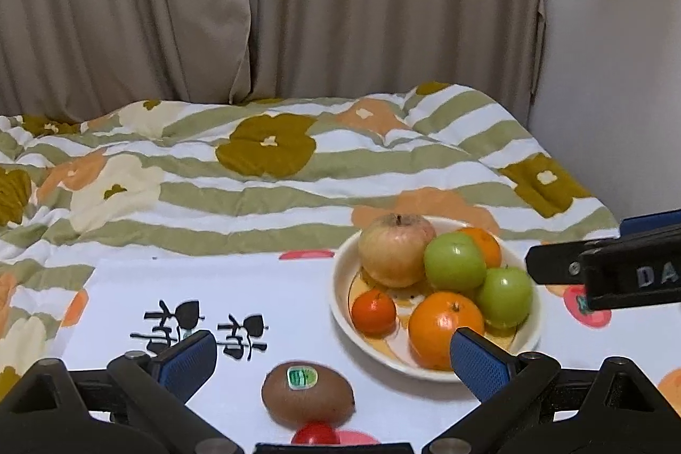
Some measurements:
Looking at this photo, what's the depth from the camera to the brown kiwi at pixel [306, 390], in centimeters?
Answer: about 25.7 centimeters
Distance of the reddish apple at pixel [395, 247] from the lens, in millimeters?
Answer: about 336 millimeters
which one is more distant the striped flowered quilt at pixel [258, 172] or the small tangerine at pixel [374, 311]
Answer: the striped flowered quilt
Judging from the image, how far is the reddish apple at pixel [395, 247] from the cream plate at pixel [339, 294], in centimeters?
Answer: about 6.3 centimeters
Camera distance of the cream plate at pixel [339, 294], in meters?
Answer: about 0.346 meters
